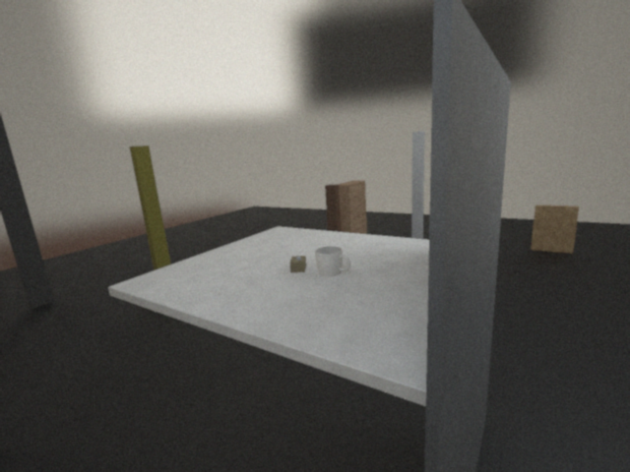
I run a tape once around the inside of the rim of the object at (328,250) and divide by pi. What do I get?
81 mm
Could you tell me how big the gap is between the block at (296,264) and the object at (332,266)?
39 mm
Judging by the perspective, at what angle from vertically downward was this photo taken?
75 deg
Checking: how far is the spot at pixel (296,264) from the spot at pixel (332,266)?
123 mm
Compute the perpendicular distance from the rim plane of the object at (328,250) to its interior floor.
69 mm
